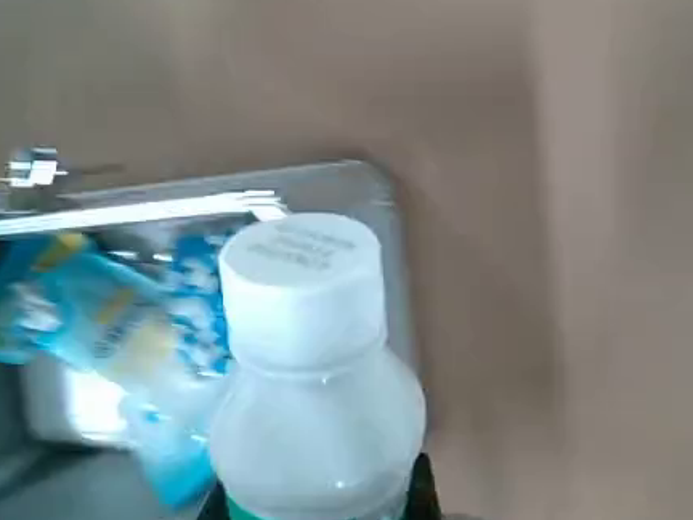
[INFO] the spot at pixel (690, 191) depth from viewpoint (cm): 26
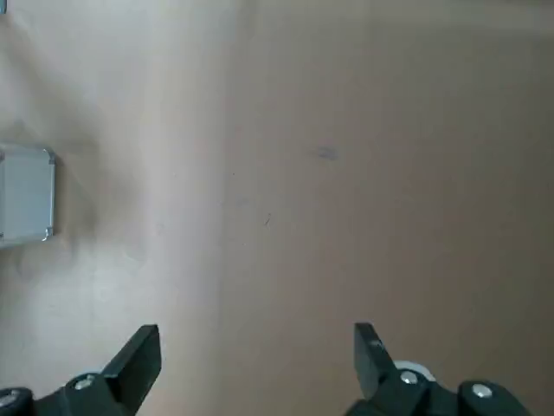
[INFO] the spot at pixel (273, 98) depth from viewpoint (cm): 57
